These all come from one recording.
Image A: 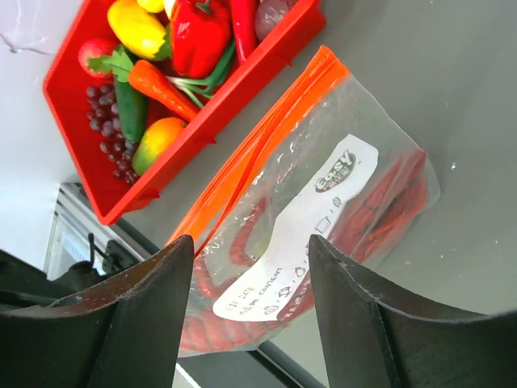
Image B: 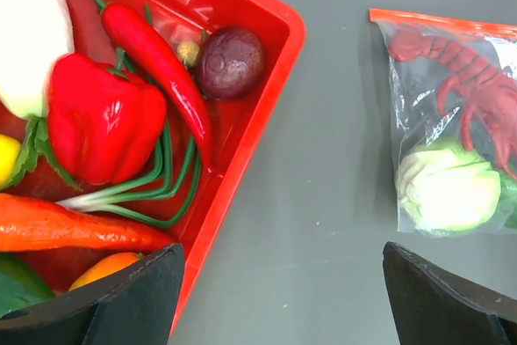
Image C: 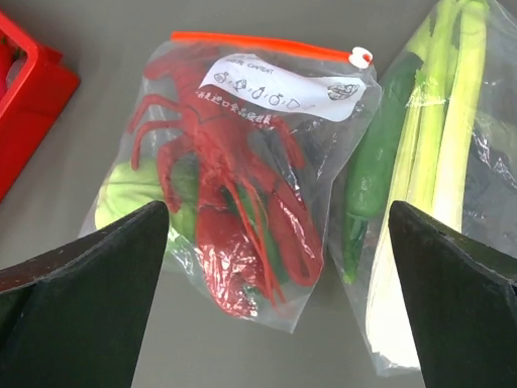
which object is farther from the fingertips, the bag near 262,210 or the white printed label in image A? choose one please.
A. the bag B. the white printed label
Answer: B
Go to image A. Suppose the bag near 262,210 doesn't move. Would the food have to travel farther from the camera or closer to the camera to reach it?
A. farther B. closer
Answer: B
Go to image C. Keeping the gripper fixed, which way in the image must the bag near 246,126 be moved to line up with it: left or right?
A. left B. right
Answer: B
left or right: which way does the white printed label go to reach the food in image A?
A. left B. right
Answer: A
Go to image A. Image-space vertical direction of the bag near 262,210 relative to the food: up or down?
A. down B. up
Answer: A
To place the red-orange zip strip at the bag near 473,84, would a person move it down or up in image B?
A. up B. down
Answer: B
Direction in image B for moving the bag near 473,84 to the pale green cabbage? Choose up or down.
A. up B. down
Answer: B
